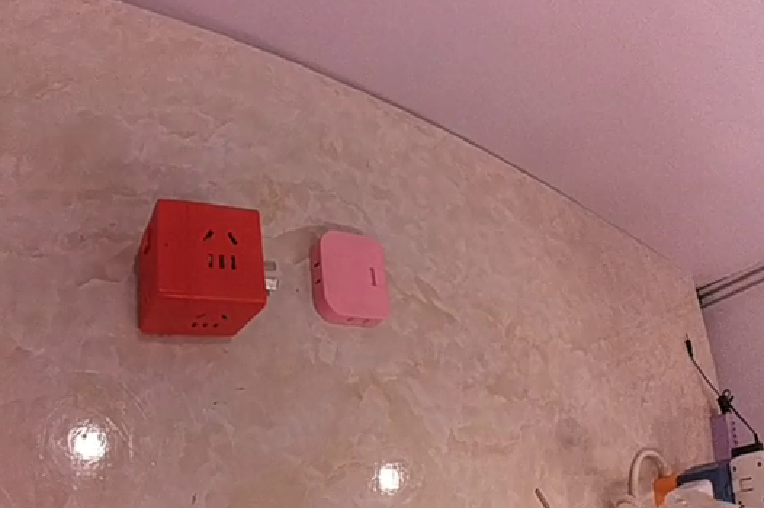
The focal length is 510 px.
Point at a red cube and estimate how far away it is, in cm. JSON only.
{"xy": [201, 256], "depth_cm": 25.5}
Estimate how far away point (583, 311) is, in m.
0.54
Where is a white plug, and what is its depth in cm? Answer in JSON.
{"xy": [753, 470], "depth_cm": 41.0}
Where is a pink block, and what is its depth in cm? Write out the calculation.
Position in the image: (346, 260)
Edges: (347, 234), (353, 324)
Size in the image = sqrt((353 - 347)^2 + (324 - 234)^2) = 90 px
True size ≈ 6.7 cm
Depth = focal length * true size / size in the image = 510 * 6.7 / 90 = 38.0 cm
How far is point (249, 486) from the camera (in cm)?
28.2
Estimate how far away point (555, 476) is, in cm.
41.8
